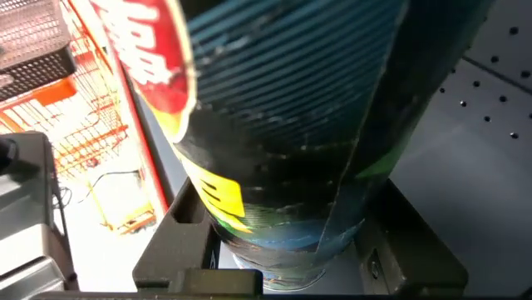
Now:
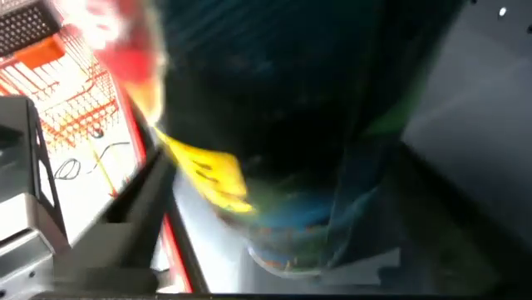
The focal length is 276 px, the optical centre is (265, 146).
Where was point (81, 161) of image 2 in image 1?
[73, 189]
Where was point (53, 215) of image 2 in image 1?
[63, 244]
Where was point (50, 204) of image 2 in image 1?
[60, 233]
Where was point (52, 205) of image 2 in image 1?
[62, 234]
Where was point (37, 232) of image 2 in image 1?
[50, 260]
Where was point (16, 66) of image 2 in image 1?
[30, 102]
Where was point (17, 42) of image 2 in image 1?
[36, 82]
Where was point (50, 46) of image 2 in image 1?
[64, 85]
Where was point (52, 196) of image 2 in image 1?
[63, 225]
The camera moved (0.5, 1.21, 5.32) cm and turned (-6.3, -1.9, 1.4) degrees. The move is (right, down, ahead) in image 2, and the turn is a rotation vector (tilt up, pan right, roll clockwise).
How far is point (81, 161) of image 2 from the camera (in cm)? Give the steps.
In image 1: (73, 189)
Lens distortion: small
Without the rotation = (73, 189) rotated by (6.3, 1.9, -1.4) degrees = (89, 162)
Disparity in x = 89 - 81 = 8 px, too small to triangulate
Depth ≈ 133.9 cm
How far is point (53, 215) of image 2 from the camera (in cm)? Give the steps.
In image 1: (63, 244)
Lens distortion: small
Without the rotation = (63, 244) rotated by (6.3, 1.9, -1.4) degrees = (85, 214)
Disparity in x = 85 - 53 = 32 px
Pixels from centre = 85 - 265 = -180 px
Depth = (focal length * move right - pixels from centre * move ahead) / disparity = (276 * 0.5 - (-180) * 5.32) / 32 = (138 - (-957.6)) / 32 = 1095.6 / 32 = 34.2 cm
